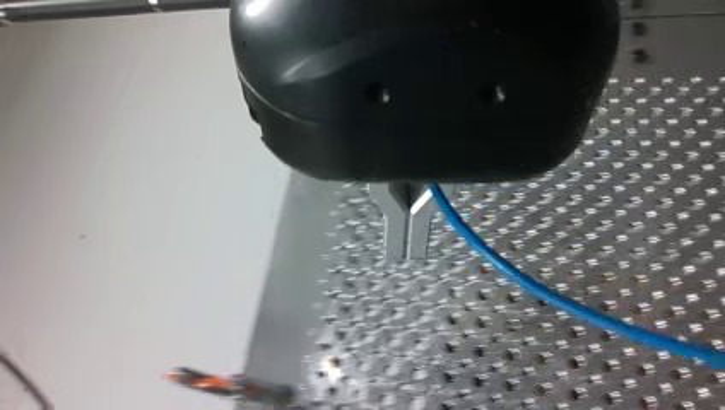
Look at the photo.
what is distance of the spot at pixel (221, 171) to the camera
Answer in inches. 19.0 inches.
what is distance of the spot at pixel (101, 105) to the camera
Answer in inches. 21.9 inches.
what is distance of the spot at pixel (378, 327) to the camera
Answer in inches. 14.9 inches.
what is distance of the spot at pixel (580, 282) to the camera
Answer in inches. 14.1 inches.
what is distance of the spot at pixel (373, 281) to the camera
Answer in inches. 15.5 inches.
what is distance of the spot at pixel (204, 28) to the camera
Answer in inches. 22.7 inches.
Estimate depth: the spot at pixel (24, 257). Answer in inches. 19.3 inches.
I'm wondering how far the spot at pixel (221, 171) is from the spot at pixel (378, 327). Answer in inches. 8.5 inches.
